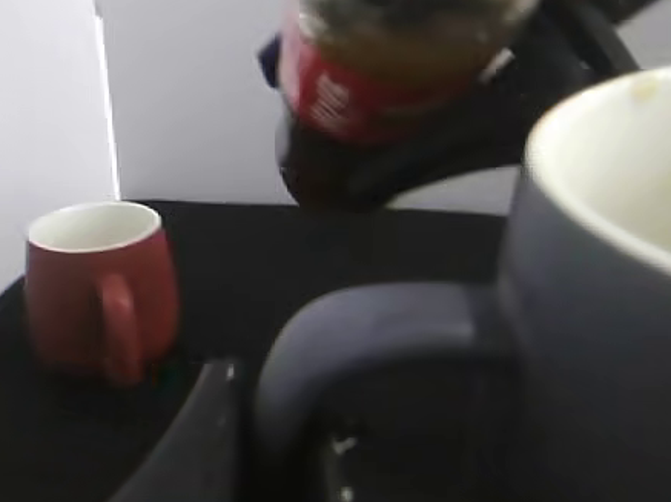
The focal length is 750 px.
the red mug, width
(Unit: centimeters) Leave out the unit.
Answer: 8.9
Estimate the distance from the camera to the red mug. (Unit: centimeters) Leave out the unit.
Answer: 42.0
